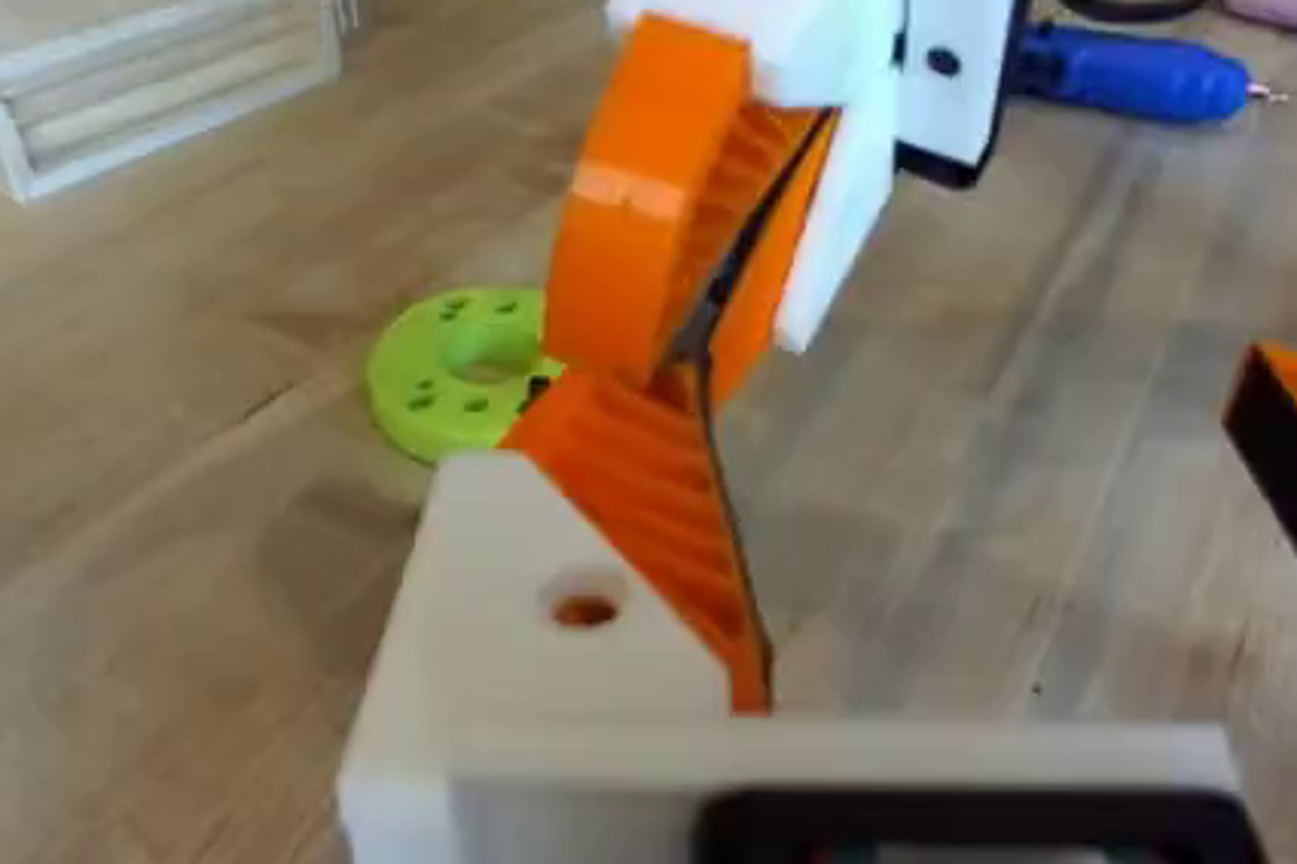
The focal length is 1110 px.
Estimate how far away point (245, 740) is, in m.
0.309
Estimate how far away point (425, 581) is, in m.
0.110
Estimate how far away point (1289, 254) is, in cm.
55.2
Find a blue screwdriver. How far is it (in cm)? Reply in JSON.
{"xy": [1136, 74], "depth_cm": 63.5}
